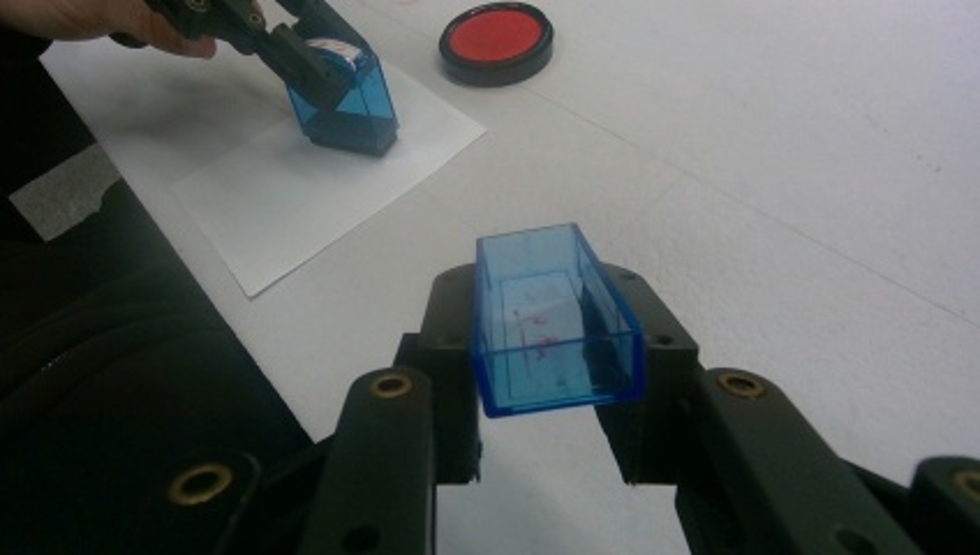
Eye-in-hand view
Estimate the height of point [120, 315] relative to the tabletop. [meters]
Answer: Around 0.018 m
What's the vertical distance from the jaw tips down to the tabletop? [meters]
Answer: Around 0.083 m
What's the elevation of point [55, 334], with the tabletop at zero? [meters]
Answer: Around 0.031 m
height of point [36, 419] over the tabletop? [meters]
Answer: Around 0.030 m
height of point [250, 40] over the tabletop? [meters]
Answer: Around 0.070 m
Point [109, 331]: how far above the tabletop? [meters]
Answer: Around 0.024 m
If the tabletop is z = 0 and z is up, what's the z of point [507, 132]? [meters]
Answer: Around 0.000 m
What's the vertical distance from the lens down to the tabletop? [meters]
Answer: Around 0.181 m
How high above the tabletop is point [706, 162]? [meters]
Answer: Around 0.000 m
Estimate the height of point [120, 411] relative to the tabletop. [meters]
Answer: Around 0.021 m
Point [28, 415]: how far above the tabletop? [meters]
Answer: Around 0.031 m
